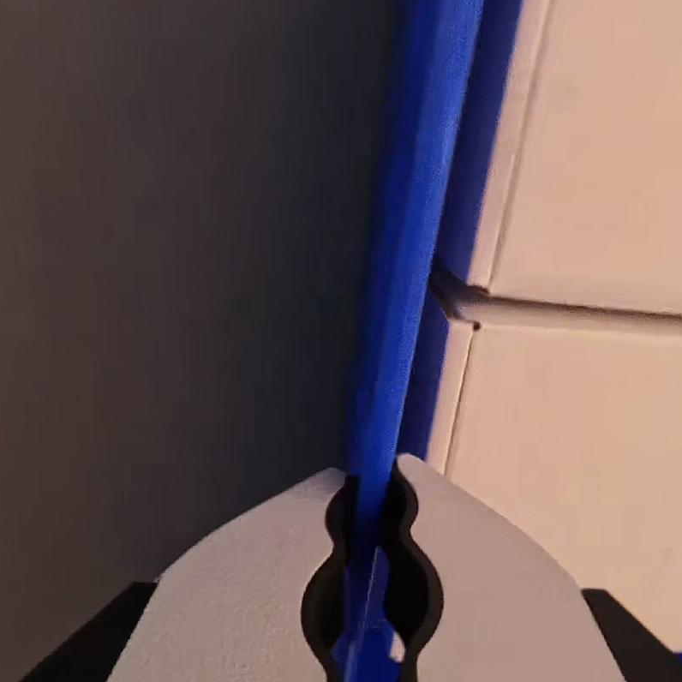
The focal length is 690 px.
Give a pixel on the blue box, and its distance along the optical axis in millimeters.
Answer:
[457, 68], 96 millimeters

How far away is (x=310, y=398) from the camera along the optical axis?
215 millimetres

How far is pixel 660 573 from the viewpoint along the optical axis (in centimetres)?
18.1

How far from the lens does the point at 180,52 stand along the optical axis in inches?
7.19

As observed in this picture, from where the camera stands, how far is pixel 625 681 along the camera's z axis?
0.071 meters

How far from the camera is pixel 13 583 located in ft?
0.728

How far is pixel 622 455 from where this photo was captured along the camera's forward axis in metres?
0.165

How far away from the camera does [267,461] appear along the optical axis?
22.0 centimetres

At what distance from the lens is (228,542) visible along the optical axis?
0.099m
